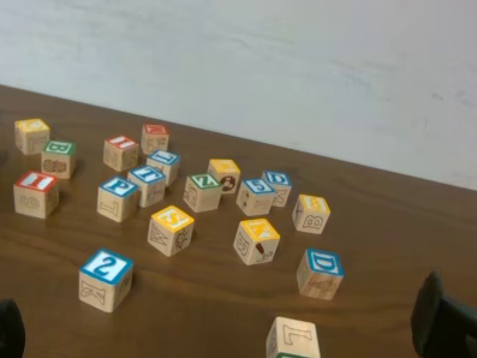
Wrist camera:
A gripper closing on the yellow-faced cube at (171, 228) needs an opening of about 4.3 cm.
